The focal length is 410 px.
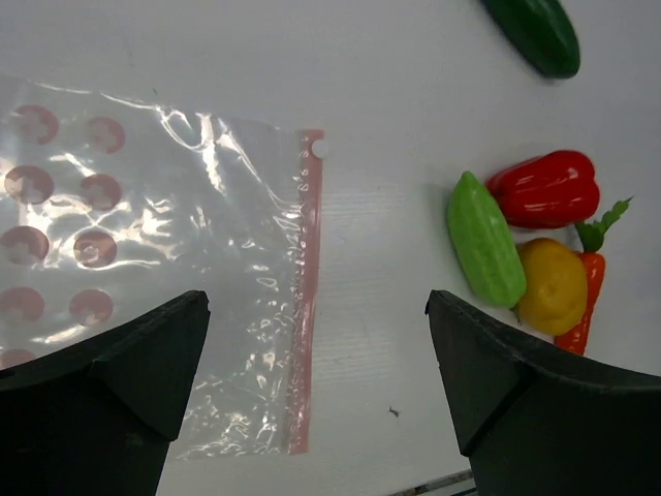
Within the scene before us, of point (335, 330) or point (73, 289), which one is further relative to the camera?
point (335, 330)

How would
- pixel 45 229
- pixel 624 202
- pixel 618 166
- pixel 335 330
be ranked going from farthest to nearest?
pixel 618 166
pixel 624 202
pixel 335 330
pixel 45 229

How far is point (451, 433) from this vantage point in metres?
0.377

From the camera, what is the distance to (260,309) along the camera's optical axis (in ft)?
1.031

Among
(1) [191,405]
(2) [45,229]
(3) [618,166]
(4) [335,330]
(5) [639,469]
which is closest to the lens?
(5) [639,469]

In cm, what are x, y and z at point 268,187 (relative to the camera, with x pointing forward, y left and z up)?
(31.8, 5.1, 5.2)

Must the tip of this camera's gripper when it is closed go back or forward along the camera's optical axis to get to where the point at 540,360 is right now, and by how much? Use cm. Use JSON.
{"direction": "back", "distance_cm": 6.7}

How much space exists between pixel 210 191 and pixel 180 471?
0.679 ft

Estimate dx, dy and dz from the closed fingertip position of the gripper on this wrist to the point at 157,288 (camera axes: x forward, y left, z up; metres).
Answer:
(0.138, 0.120, -0.009)

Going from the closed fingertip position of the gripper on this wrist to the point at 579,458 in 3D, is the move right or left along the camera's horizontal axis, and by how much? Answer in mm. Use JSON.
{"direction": "right", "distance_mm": 45}

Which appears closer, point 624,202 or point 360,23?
point 360,23

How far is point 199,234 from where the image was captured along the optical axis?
29.8 cm

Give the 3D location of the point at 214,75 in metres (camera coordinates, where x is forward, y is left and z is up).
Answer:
(0.304, 0.090, 0.135)

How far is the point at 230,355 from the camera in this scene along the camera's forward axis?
30.5 cm

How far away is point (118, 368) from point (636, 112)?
1.984 feet

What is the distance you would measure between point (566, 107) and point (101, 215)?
466 millimetres

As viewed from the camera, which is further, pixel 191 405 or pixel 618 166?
pixel 618 166

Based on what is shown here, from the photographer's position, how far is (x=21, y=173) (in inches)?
10.18

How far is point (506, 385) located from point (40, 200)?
29.6cm

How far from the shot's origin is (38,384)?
0.067 m

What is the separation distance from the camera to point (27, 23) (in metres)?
0.262

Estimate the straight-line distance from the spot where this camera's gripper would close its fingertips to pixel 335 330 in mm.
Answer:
193

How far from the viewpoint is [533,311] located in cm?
37.0

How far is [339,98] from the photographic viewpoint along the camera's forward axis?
13.42 inches

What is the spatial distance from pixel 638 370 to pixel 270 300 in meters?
0.454

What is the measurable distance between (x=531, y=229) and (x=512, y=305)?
99mm

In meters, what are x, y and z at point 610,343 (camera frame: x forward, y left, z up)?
(0.459, -0.318, -0.103)
